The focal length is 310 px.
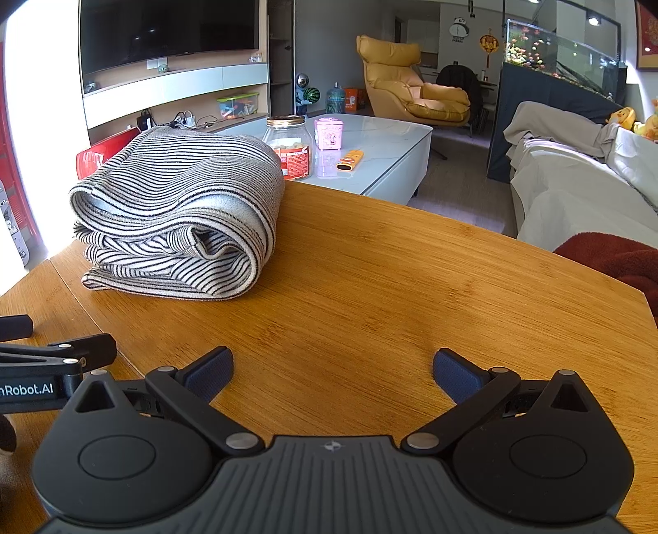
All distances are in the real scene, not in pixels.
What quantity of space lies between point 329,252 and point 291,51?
119.59 inches

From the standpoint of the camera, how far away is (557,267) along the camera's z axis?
21.9 centimetres

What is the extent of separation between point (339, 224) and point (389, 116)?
1998 mm

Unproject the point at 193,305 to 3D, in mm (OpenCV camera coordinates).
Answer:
(-89, 17, 184)

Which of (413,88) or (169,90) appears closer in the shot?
(169,90)

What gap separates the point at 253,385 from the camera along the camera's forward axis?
14.2 centimetres

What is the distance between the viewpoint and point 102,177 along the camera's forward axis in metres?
0.160

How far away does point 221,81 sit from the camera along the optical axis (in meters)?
1.886

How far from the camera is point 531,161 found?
98.0 cm

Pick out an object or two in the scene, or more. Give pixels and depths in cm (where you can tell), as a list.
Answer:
- jar (290, 146): 60.4 cm
- dark red cloth (613, 259)
- covered sofa (576, 181): 71.7 cm
- white coffee table (383, 144): 93.1 cm

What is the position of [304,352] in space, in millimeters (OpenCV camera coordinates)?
(-15, 38, 159)

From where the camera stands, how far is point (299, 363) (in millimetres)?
153

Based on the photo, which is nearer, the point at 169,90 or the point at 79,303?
the point at 79,303

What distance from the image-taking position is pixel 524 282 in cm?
20.3

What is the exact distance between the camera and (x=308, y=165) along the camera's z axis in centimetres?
64.5

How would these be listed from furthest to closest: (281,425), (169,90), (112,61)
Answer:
(169,90) > (112,61) > (281,425)

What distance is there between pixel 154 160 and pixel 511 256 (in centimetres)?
30.1

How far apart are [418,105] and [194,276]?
202.9 centimetres
